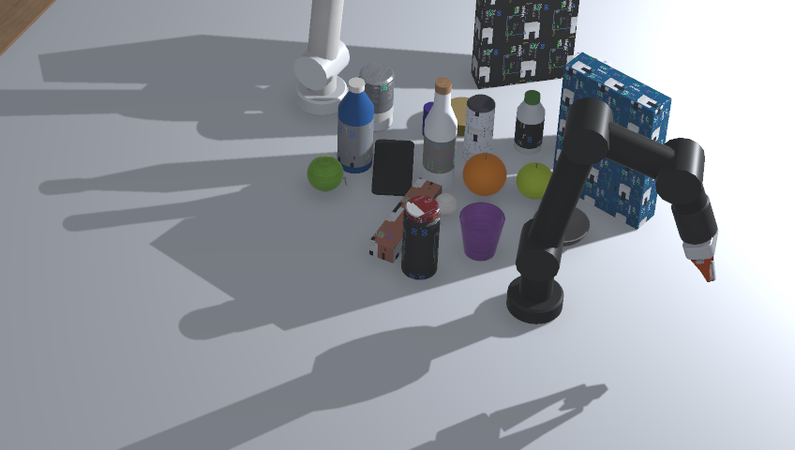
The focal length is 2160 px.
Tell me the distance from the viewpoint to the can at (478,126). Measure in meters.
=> 3.99
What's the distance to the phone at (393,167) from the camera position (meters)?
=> 4.03
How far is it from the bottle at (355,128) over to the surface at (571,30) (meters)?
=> 0.51
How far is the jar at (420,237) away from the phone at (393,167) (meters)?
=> 0.32
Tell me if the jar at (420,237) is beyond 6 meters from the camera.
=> no
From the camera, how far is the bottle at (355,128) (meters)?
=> 3.96
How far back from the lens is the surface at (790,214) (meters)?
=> 3.98
